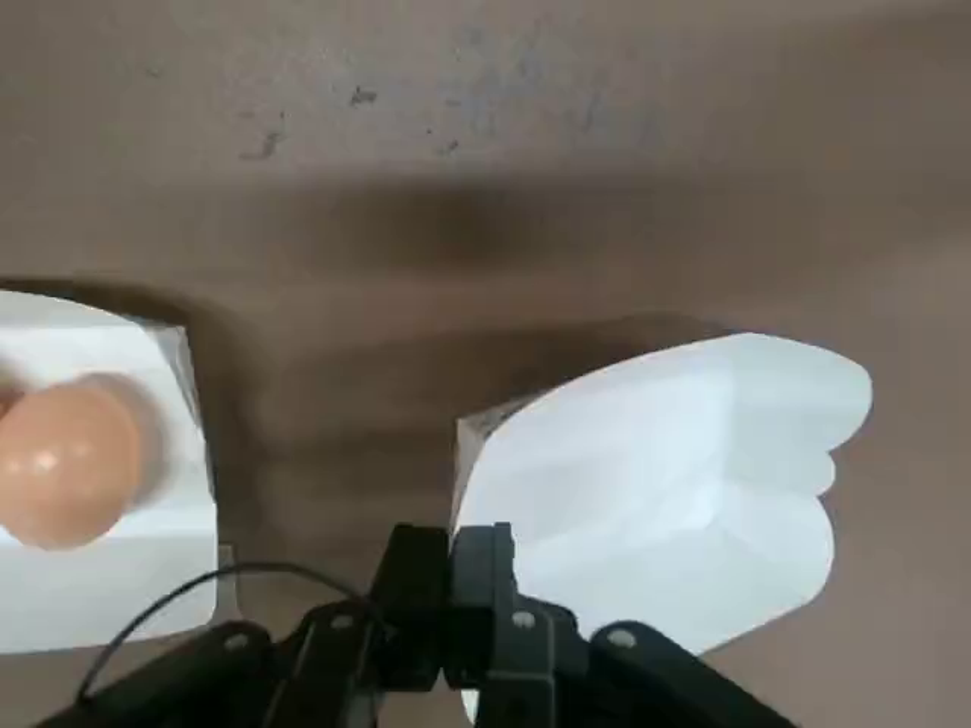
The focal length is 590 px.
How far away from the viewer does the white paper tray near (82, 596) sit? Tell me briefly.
8.4 inches.
